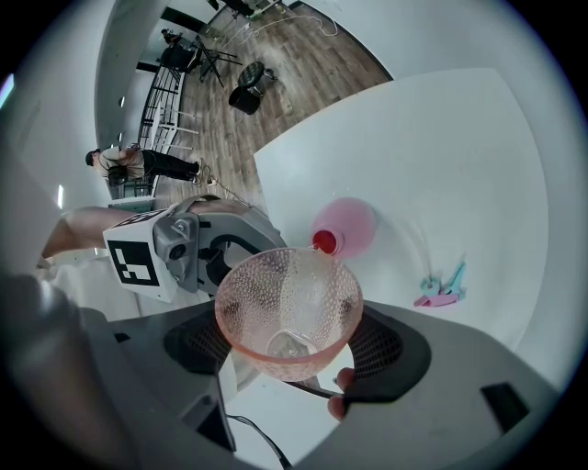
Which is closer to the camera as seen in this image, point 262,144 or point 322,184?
point 322,184

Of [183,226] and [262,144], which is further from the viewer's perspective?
[262,144]

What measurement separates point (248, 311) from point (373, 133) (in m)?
0.314

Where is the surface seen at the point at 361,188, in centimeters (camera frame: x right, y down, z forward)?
(12.7, -8.3, 23.2)

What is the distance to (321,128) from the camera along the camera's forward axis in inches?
9.62

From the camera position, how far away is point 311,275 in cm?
8.6

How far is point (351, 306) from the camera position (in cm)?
6.8

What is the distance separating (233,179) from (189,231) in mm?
1745

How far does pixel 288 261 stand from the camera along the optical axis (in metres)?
0.088

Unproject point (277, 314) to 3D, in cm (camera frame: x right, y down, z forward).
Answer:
(-1.0, 5.9, 9.2)

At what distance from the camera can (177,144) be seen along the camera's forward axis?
266.0 cm

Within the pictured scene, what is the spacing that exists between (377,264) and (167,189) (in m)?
4.610

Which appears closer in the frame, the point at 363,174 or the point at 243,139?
the point at 363,174

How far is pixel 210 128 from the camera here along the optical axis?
177.8 cm

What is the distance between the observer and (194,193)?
211.8 cm

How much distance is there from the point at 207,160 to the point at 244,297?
2.592m

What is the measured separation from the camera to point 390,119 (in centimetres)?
17.5
